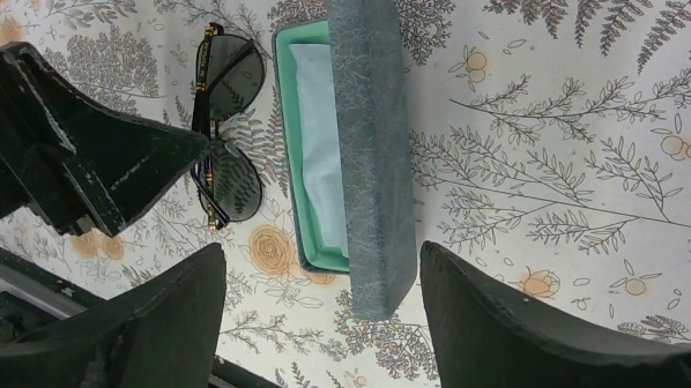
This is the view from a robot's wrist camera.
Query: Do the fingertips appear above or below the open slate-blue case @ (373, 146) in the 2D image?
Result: below
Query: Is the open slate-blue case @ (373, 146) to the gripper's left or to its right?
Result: right
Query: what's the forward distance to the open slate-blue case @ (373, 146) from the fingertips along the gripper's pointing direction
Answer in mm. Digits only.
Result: 67
